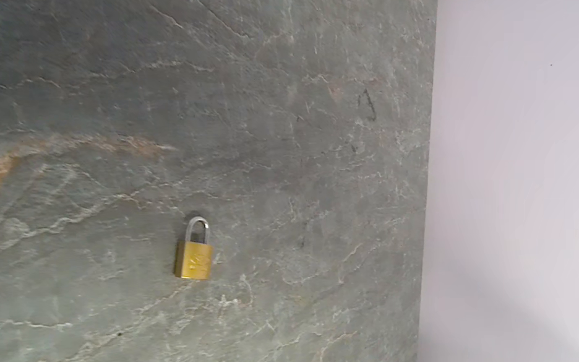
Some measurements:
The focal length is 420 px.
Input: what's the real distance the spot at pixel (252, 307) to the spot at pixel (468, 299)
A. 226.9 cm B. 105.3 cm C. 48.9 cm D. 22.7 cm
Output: C
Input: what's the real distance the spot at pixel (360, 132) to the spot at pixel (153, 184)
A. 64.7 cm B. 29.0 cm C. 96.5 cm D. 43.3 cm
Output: B
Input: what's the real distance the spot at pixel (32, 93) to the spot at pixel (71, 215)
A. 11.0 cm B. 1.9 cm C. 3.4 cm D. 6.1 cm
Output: D
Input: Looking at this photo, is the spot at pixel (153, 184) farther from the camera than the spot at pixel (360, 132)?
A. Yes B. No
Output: B
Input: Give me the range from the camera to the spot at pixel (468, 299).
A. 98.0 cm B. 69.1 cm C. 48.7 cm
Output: B
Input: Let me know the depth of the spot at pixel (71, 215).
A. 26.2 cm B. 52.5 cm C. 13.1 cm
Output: A
